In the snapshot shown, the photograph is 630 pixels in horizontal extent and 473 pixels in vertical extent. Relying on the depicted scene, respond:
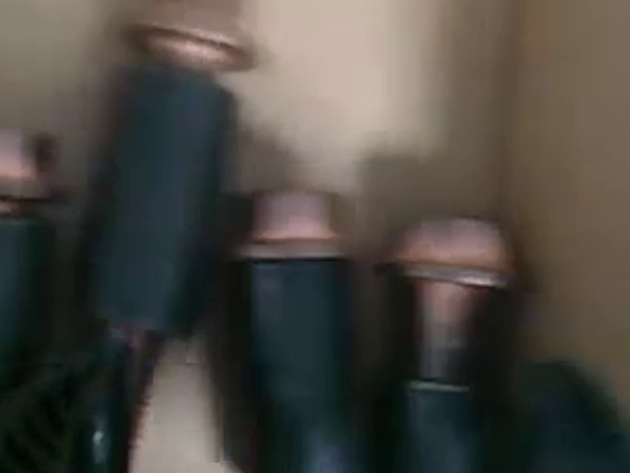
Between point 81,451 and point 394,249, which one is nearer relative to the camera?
point 81,451

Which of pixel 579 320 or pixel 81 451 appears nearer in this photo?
pixel 81 451

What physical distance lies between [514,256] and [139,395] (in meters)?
0.06

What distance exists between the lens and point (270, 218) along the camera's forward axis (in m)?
0.14

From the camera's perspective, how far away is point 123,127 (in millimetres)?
131

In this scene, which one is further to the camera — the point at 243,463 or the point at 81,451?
the point at 243,463

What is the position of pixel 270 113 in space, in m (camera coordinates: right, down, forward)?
(-0.007, -0.020, 0.149)

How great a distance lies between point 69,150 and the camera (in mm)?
140

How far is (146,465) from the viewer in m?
0.14

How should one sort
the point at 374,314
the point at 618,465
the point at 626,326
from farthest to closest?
the point at 374,314 > the point at 626,326 > the point at 618,465

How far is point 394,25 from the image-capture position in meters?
0.15

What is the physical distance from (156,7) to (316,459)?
69 mm

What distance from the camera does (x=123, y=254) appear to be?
0.13 metres

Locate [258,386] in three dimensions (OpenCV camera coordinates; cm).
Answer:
(-0.8, 2.1, 13.3)

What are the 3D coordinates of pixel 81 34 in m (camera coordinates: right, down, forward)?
(-0.036, -0.032, 0.142)

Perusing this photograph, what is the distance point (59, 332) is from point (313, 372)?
3.7cm

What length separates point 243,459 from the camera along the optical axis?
0.455ft

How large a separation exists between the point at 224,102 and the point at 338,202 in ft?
0.07

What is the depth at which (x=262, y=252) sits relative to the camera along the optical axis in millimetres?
133

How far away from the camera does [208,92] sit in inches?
5.26

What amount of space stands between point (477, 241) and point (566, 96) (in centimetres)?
2.7

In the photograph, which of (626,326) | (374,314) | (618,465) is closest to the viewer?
(618,465)

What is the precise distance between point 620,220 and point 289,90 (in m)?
0.05
